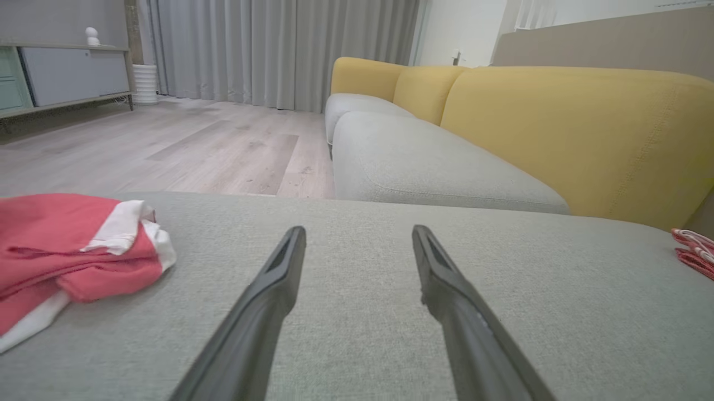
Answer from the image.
<question>Work out which of the low cabinet located at (x=56, y=78) and the crumpled garment located at (x=67, y=251) is closer to the camera.</question>
<answer>the crumpled garment</answer>
<question>Along the viewing direction, how far away is pixel (x=553, y=191)?</question>
<answer>73 cm</answer>
<question>Looking at this photo, what's the depth of pixel (x=497, y=349)?</question>
<answer>6 cm</answer>
<question>How much is the distance from the low cabinet located at (x=56, y=78) to the crumpled garment located at (x=67, y=251)?</question>
<answer>226 cm</answer>
<question>Tell me the distance between the camera and pixel (x=592, y=15).</question>
<answer>125 cm</answer>
<question>Estimate the camera's range to pixel (x=311, y=120).</question>
<answer>295 cm</answer>
<question>What's the camera depth reading for pixel (x=572, y=57)?</question>
<answer>111 cm</answer>
